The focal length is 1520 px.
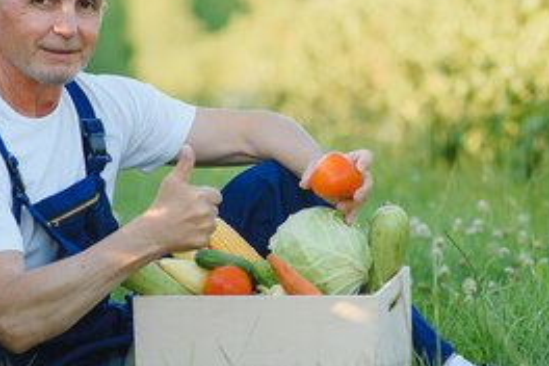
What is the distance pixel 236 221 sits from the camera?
13.3 feet

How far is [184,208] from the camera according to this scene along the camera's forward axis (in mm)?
3327

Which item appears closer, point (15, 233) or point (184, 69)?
point (15, 233)

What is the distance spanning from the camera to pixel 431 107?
9.02 metres

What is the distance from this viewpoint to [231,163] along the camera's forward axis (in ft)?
14.5

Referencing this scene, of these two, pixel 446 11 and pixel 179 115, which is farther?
pixel 446 11

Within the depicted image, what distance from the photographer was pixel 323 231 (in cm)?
365

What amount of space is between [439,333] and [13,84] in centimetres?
136

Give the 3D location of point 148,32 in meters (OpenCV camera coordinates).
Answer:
(-1.67, -2.01, 20.28)

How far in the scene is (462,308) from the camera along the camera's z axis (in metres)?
4.37

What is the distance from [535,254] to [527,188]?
125cm

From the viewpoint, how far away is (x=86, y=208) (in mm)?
3672

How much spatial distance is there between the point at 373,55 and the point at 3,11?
7604mm

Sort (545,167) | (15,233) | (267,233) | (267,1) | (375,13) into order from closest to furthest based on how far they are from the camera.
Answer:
(15,233) → (267,233) → (545,167) → (375,13) → (267,1)

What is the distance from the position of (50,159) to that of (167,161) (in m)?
0.63

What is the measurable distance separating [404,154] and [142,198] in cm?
172

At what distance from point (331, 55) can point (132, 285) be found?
8261 millimetres

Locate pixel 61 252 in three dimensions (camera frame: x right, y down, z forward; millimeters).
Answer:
(-510, 166, 3672)

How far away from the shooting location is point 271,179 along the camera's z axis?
4.08 metres

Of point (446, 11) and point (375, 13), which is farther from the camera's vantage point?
point (375, 13)

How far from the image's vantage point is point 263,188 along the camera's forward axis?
4063 mm

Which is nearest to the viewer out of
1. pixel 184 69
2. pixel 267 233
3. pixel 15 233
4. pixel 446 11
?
pixel 15 233

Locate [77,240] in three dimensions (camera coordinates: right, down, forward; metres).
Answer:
(-0.47, 0.14, 3.68)
